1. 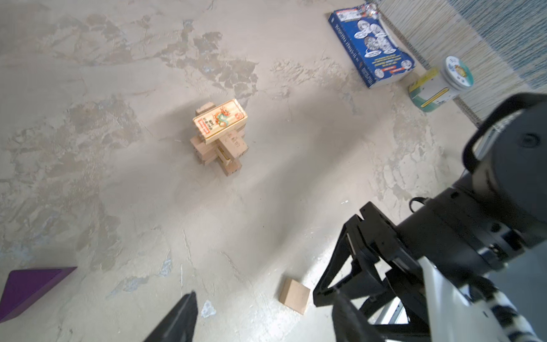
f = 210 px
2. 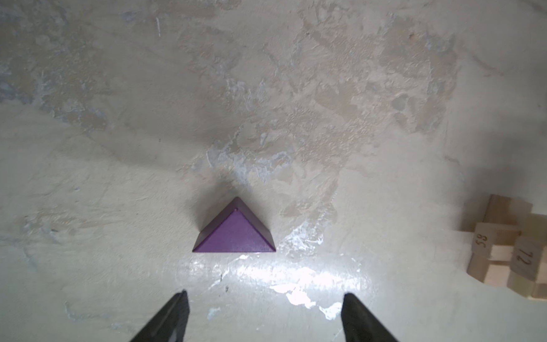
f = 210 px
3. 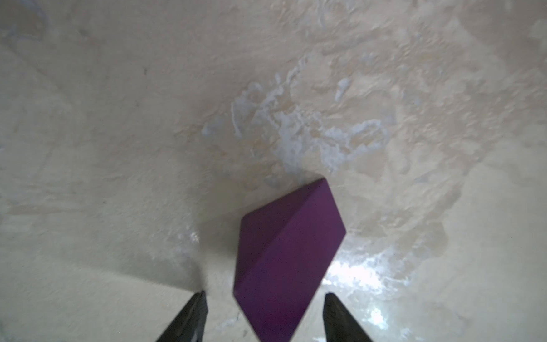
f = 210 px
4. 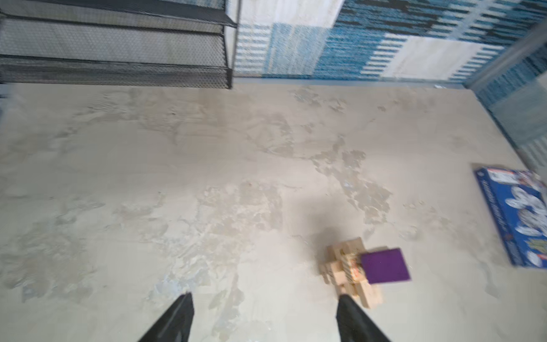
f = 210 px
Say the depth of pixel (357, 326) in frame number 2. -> It's 8.0 centimeters away.
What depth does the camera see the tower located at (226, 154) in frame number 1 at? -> The tower located at (226, 154) in frame number 1 sits about 27.6 centimeters away.
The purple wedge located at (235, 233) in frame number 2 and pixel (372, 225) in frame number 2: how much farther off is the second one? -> Pixel (372, 225) in frame number 2 is 4.8 centimeters farther back.
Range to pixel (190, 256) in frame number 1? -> Close to 26.8 centimeters.
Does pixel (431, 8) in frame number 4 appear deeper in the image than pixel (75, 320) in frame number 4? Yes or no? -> yes
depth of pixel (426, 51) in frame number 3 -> Roughly 8.5 centimeters from the viewpoint.
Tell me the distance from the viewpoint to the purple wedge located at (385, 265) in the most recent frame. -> Its depth is about 23.5 centimeters.
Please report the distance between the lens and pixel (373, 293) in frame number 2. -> Close to 19.9 centimeters.
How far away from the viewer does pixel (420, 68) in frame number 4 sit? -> Approximately 60.1 centimeters.
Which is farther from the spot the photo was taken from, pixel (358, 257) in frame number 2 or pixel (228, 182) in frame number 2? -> Pixel (358, 257) in frame number 2 is further away.
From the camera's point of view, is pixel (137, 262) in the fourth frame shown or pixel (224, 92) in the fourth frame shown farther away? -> Pixel (224, 92) in the fourth frame shown is further away.
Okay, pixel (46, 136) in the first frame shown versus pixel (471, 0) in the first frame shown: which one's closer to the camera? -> Pixel (46, 136) in the first frame shown is nearer the lens.
